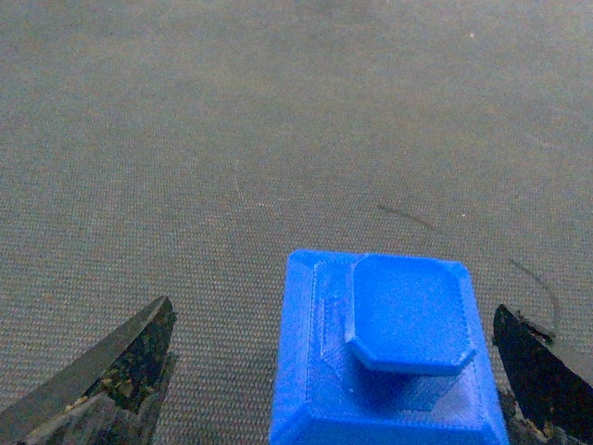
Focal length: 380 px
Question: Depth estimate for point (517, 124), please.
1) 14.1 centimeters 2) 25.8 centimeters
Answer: 2

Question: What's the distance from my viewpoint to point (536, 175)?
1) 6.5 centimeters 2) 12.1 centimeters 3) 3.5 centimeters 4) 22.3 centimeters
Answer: 4

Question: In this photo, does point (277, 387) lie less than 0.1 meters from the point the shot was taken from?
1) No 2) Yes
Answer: 2

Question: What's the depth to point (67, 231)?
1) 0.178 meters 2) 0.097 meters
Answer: 1

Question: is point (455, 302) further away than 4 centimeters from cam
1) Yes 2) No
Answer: 1

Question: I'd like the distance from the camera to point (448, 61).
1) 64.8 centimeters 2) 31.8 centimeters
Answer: 2

